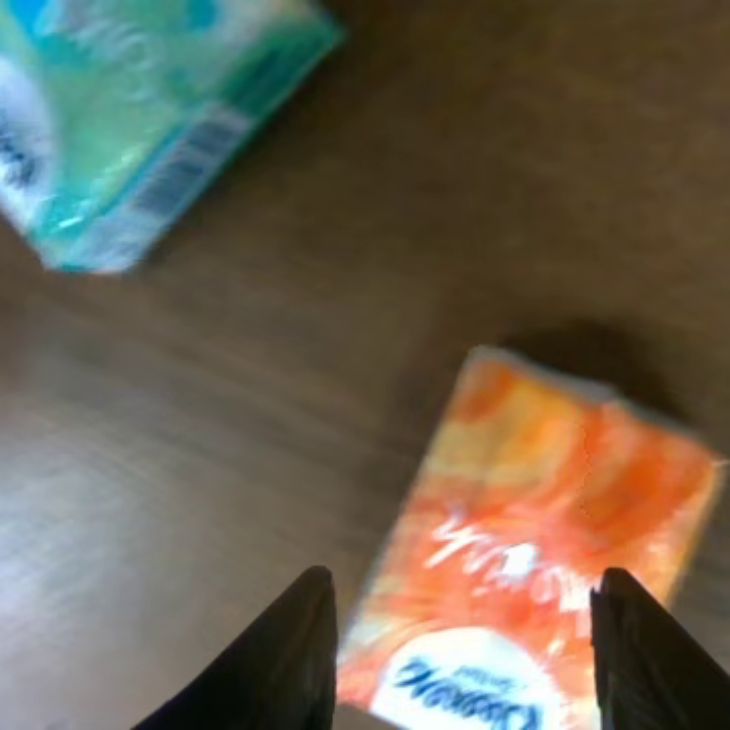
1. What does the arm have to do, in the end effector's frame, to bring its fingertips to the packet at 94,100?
0.074 meters left, 0.064 meters up, 0.071 meters forward
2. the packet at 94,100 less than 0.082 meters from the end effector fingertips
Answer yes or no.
No
